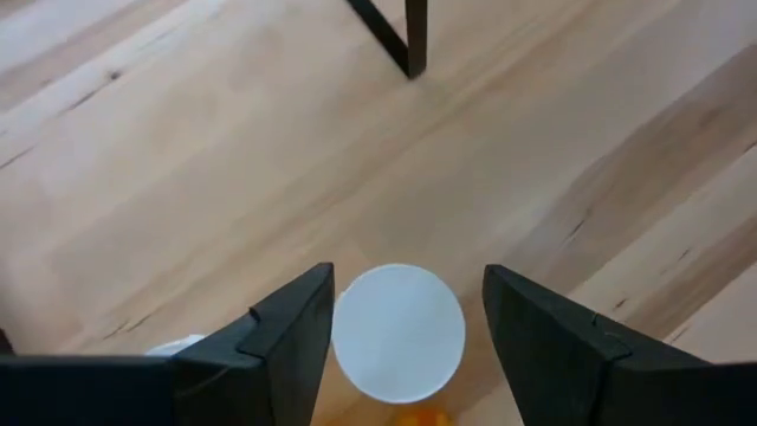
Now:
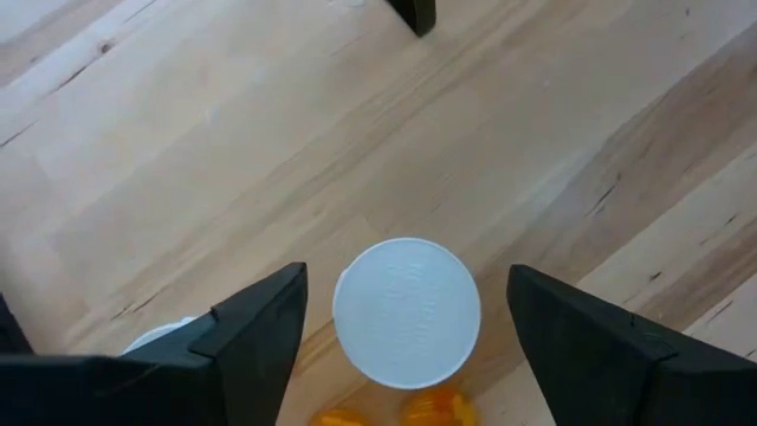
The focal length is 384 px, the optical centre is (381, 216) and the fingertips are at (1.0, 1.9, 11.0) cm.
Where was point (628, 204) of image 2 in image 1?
[597, 236]
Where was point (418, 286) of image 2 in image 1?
[409, 308]
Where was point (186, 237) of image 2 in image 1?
[183, 258]
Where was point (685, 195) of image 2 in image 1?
[646, 230]
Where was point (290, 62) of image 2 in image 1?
[290, 96]
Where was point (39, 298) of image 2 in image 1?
[32, 317]
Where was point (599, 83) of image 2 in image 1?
[571, 126]
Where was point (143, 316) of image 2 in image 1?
[137, 336]
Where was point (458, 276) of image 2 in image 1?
[444, 299]
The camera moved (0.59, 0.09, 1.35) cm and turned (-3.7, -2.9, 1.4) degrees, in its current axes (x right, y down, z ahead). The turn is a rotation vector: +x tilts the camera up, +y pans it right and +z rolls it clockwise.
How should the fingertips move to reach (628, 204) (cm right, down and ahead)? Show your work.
Match in image 1: (597, 236)
Lens distortion: small
Corrected for the turn = (597, 236) rotated by (3.7, 2.9, -1.4) degrees = (623, 206)
Parallax in x = 623 - 628 = -5 px, too small to triangulate
Depth by eye ≈ 18.7 cm
Right of the camera ≈ 12.2 cm
Down from the camera ≈ -0.6 cm
From the fingertips = (right, down, depth) - fingertips = (12.2, -0.6, 18.7) - (1.0, 1.9, 11.0) = (11.2, -2.5, 7.7) cm
Would closing now pinch that exact spot? no
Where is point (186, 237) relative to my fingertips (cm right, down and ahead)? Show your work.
Match in image 1: (183, 258)
Lens distortion: small
Corrected for the turn = (183, 258) rotated by (3.7, 2.9, -1.4) degrees = (209, 237)
Parallax in x = 209 - 186 = 23 px
Pixels from centre = 209 - 381 = -172 px
Depth = (focal length · move right - pixels from centre · move ahead) / parallax = (384 · 0.59 - (-172) · 1.35) / 23 = (226.56 - (-232.2)) / 23 = 458.76 / 23 = 19.9 cm
Right of the camera = (x - centre x) · depth / focal length = (186 - 381) · 19.9 / 384 = -10.1 cm
Down from the camera = (y - centre y) · depth / focal length = (237 - 216) · 19.9 / 384 = 1.1 cm
From the fingertips = (right, down, depth) - fingertips = (-10.1, 1.1, 19.9) - (1.0, 1.9, 11.0) = (-11.1, -0.8, 8.9) cm
Would closing now pinch that exact spot? no
